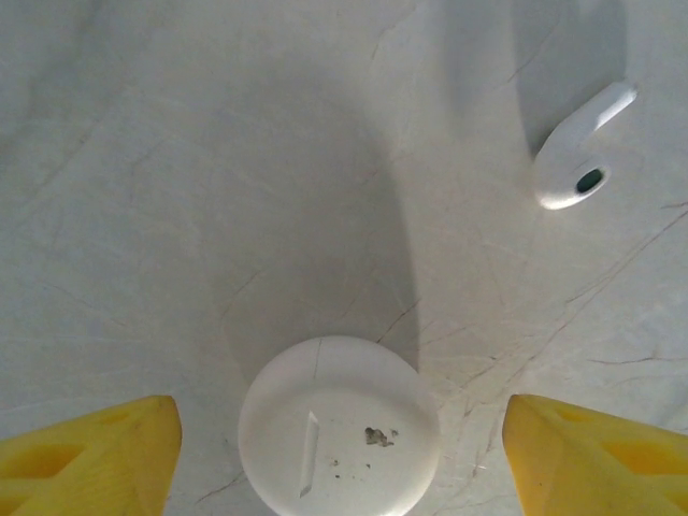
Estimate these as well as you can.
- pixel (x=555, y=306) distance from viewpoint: 0.11 m
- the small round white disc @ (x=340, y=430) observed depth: 0.09 m
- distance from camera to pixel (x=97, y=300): 0.12 m
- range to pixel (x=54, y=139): 0.11 m
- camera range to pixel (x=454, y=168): 0.10 m
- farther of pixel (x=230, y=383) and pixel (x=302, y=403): Pixel (x=230, y=383)
